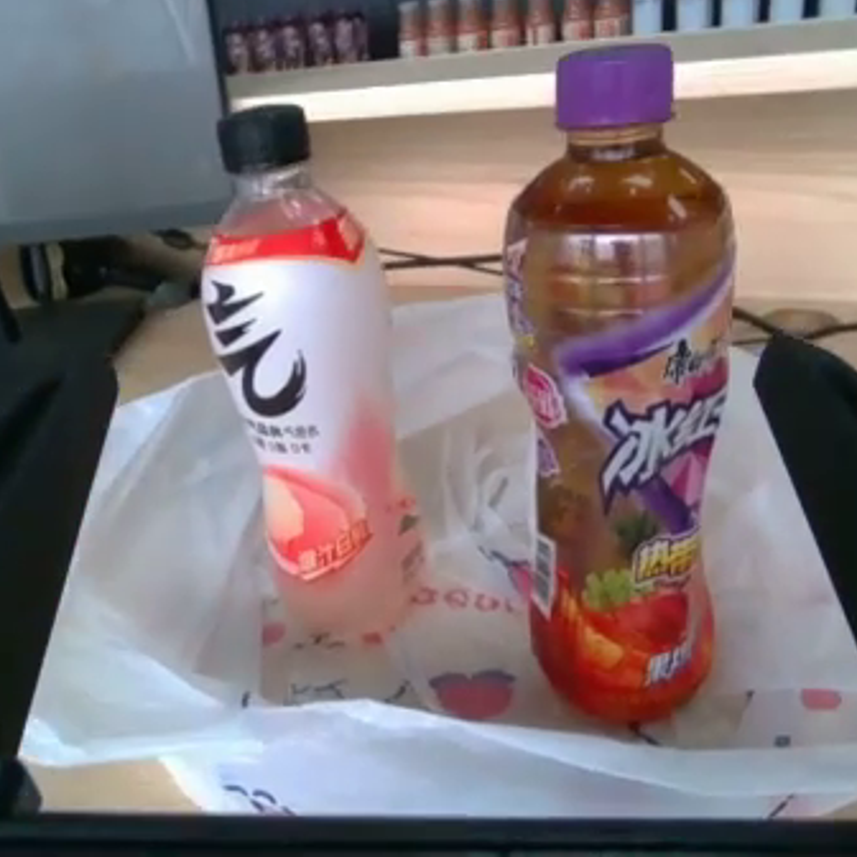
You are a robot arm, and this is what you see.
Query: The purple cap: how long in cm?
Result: 2.8 centimetres
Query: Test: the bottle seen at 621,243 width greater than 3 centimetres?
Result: Yes
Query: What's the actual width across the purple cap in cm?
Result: 1.9 centimetres
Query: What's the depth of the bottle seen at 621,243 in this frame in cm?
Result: 21.5 centimetres
